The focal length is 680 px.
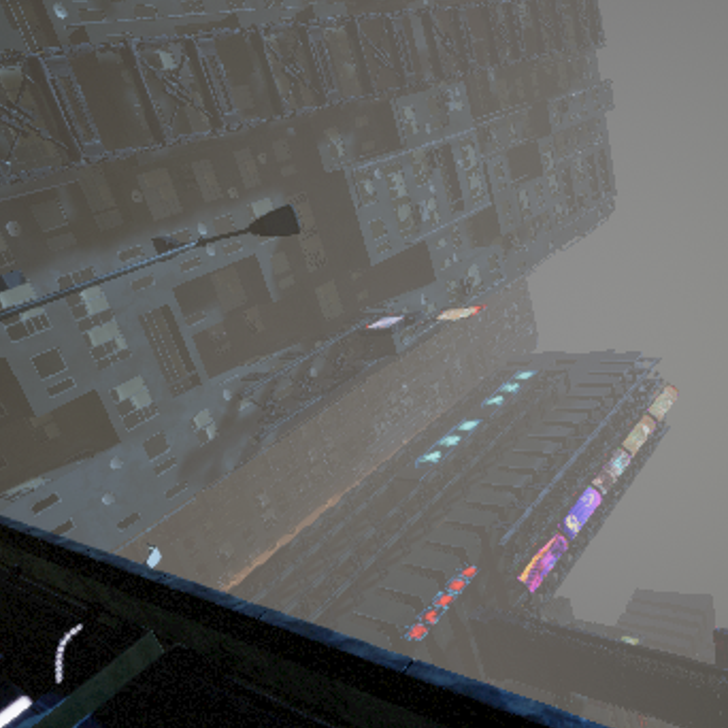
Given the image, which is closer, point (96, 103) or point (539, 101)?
point (96, 103)

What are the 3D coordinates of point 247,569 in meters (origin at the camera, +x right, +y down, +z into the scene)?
(-12.00, 21.59, 70.11)

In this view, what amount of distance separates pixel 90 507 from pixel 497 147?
44.3 meters

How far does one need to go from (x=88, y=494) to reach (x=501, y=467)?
1530 inches

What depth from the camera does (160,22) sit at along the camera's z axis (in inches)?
1446

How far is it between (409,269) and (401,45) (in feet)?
47.1

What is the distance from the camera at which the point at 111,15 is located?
34848 millimetres

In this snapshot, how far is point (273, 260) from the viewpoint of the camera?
137 ft

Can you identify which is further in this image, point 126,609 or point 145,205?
point 145,205

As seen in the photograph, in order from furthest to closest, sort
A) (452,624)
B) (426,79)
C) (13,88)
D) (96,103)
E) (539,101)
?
(539,101) > (452,624) > (426,79) > (96,103) > (13,88)

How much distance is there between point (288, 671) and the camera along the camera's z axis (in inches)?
183

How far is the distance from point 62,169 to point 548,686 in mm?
46377

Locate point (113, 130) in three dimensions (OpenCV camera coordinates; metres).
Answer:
(-11.81, -10.93, 34.13)

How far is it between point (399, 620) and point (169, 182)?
31066mm

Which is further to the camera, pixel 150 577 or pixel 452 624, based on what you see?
pixel 452 624

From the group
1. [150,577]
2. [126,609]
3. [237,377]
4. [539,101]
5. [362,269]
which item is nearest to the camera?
[150,577]

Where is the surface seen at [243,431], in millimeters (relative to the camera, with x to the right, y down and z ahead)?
(-6908, 4017, 39746)

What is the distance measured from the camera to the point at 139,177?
35740 mm

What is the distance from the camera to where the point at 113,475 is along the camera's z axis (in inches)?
1338

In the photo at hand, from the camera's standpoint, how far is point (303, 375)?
4011 cm

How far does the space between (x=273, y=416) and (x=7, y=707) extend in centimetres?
3458

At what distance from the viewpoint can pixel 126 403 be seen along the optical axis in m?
34.8

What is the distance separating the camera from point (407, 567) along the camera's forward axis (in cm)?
5192
